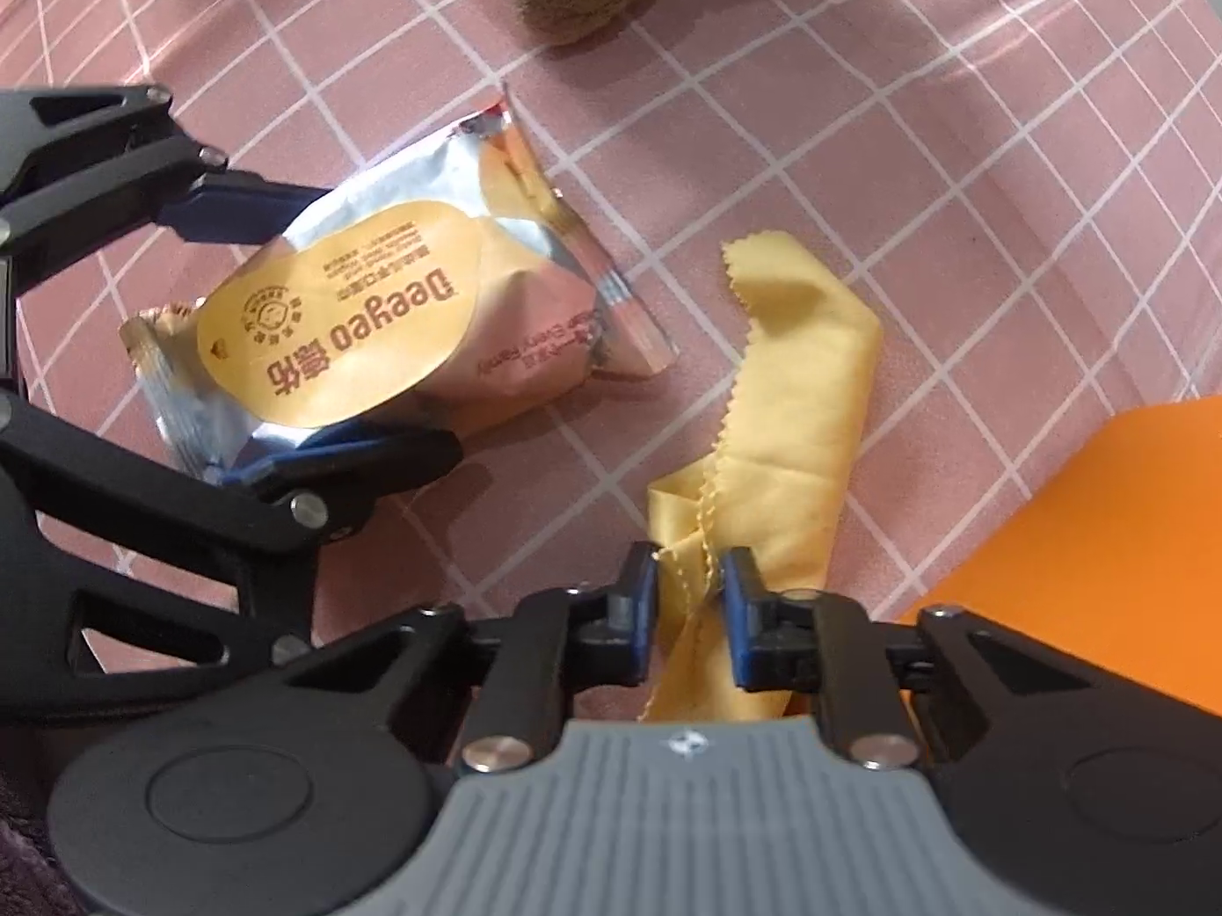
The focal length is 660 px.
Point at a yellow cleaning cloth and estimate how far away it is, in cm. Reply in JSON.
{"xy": [783, 414], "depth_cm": 16.7}
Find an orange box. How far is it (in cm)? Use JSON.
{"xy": [1170, 546], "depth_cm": 11.2}
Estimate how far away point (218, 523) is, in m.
0.08
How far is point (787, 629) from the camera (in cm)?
11.2
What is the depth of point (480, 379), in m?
0.14
